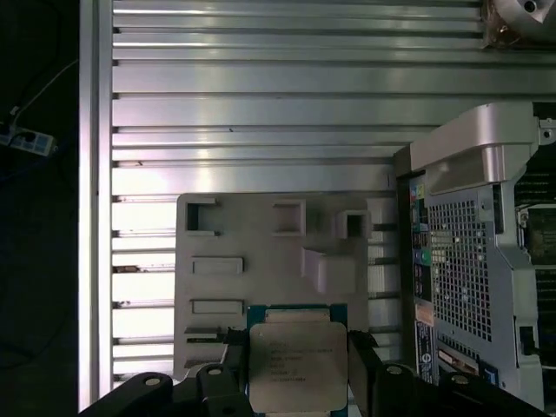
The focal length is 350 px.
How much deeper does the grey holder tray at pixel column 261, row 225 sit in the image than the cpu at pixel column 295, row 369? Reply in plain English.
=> The extra depth of the grey holder tray at pixel column 261, row 225 over the cpu at pixel column 295, row 369 is 24.2 cm.
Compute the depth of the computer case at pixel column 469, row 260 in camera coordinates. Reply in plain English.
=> The estimated depth of the computer case at pixel column 469, row 260 from the camera is 28.5 cm.
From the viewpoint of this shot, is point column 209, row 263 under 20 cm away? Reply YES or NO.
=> NO
